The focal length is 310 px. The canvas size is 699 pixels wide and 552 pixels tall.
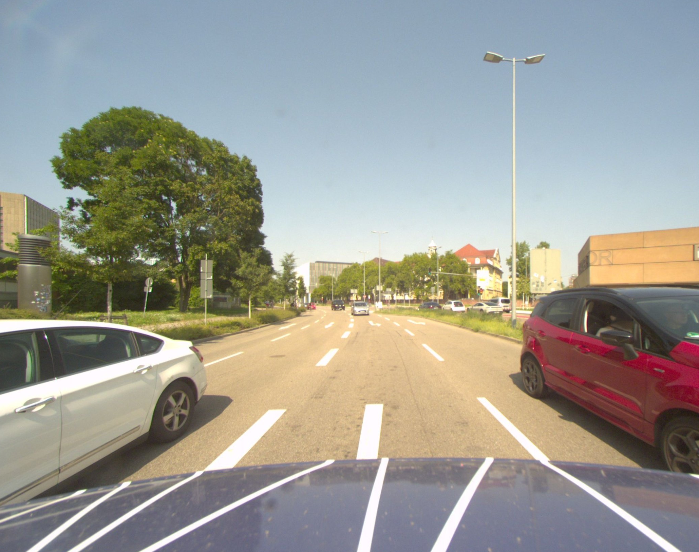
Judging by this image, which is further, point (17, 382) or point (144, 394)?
point (144, 394)

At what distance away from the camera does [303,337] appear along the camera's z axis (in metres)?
15.1

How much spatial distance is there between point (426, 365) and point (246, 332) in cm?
1350

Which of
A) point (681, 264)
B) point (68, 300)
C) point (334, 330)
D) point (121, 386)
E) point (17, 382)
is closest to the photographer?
point (17, 382)

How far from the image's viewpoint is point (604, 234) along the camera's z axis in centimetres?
2679

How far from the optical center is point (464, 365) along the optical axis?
7.30 meters

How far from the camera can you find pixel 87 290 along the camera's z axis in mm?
31628

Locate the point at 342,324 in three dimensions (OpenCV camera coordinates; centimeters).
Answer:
(-41, 362, 2261)

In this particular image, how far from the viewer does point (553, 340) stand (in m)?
3.70

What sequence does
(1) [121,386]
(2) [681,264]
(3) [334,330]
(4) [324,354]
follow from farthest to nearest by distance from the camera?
(2) [681,264]
(3) [334,330]
(4) [324,354]
(1) [121,386]

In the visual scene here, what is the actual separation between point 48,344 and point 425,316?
2419 centimetres

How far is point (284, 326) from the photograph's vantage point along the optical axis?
22.5m

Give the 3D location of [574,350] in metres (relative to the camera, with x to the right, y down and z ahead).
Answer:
(2.60, 0.85, 3.21)

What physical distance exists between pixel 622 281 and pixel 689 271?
15.3 ft

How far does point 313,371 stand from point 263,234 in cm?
2817

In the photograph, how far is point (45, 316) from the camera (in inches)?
580

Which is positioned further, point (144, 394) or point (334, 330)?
point (334, 330)

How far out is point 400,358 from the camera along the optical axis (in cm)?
856

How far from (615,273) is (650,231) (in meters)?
4.33

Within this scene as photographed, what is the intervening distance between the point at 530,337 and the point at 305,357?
22.2 ft

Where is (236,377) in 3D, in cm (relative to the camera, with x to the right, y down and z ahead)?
(-255, 238, 731)

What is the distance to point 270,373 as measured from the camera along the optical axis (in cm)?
756

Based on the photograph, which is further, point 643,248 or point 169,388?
point 643,248
